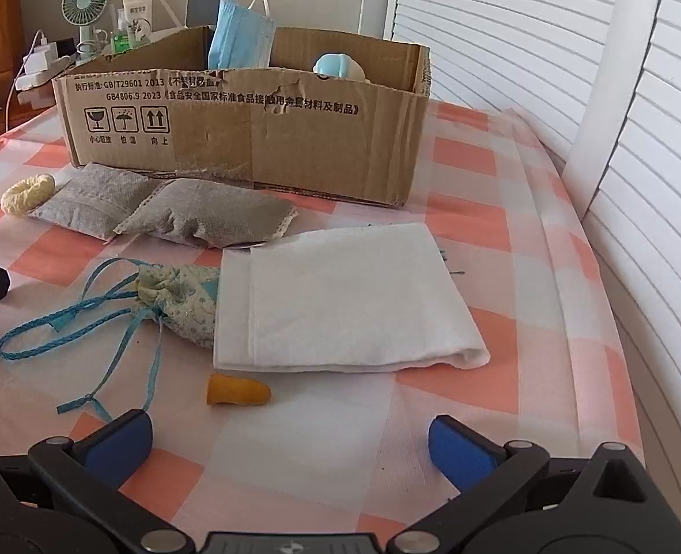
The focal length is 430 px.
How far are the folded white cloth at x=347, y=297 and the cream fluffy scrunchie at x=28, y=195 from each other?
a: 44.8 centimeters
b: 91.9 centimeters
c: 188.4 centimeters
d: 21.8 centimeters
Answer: d
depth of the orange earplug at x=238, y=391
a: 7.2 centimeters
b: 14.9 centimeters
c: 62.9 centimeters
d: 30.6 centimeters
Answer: b
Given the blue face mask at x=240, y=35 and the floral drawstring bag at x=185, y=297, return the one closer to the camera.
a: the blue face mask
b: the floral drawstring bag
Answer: b
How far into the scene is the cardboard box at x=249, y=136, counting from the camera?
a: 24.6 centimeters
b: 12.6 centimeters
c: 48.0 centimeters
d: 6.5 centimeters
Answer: a
